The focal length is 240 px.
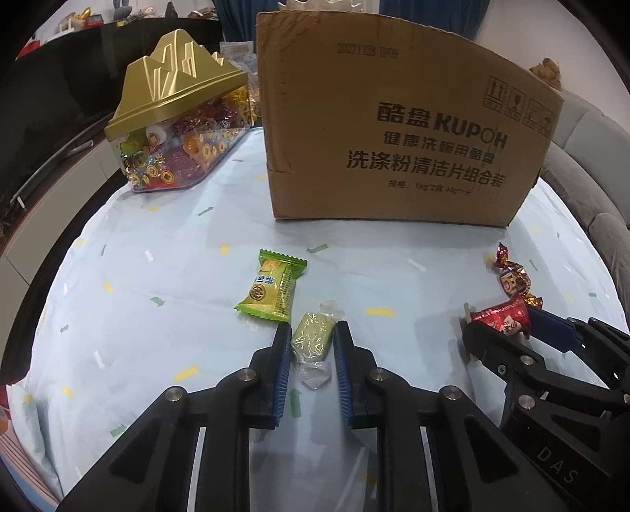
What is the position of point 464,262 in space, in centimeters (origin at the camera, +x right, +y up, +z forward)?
(11.7, 0.4, 16.0)

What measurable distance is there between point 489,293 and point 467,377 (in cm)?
6.9

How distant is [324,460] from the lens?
0.086 meters

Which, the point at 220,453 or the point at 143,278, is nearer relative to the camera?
the point at 220,453

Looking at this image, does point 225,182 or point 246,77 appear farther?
point 246,77

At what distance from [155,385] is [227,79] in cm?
32.3

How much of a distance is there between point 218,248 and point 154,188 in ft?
0.485

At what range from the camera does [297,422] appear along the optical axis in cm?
9.8

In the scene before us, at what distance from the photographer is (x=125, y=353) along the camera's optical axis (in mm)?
114

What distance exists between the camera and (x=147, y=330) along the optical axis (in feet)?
0.411

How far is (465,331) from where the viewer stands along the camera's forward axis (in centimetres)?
11.3

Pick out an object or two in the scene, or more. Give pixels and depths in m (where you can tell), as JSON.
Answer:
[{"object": "gold-lidded clear candy tub", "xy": [177, 118]}, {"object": "light blue tablecloth", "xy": [157, 276], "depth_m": 0.153}, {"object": "pale green candy", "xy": [313, 340], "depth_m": 0.115}, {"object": "yellow-green snack packet", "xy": [271, 289], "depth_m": 0.133}]

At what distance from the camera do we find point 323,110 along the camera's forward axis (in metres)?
0.116

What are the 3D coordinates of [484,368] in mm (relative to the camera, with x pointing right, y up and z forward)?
(103, -60, 108)

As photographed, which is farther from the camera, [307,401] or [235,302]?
[235,302]

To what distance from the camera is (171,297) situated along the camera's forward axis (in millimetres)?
142

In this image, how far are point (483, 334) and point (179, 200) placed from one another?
0.270 m

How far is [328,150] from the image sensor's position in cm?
13.7
